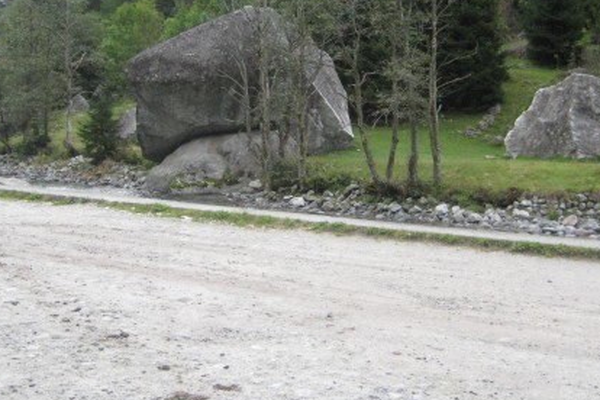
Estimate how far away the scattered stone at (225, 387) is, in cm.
574.6
